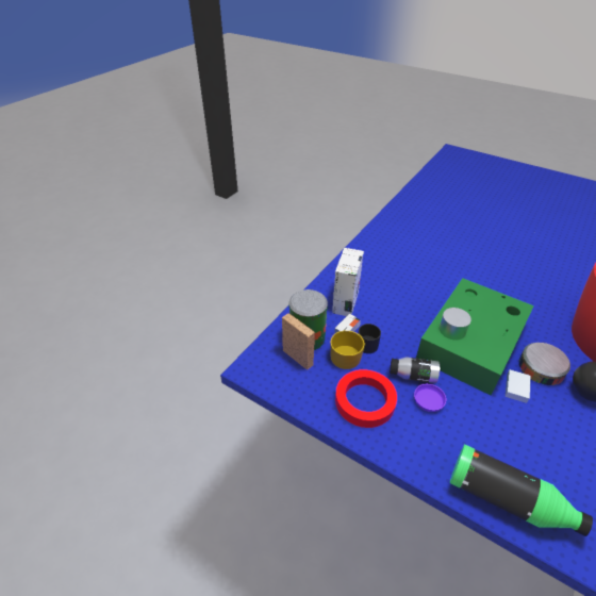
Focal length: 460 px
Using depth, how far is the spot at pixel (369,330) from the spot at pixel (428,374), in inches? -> 6.0
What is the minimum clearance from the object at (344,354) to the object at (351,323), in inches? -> 0.5
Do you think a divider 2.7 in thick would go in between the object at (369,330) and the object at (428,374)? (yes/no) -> No
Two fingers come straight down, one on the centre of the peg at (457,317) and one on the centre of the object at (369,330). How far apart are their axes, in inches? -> 6.2
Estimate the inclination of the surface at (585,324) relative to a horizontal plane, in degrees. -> 82
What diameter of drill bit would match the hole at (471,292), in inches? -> 1.0
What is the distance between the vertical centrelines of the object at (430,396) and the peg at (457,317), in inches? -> 5.3
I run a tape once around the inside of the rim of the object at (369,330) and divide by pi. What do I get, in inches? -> 1.7
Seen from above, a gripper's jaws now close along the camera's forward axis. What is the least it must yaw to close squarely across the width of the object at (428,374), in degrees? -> 10
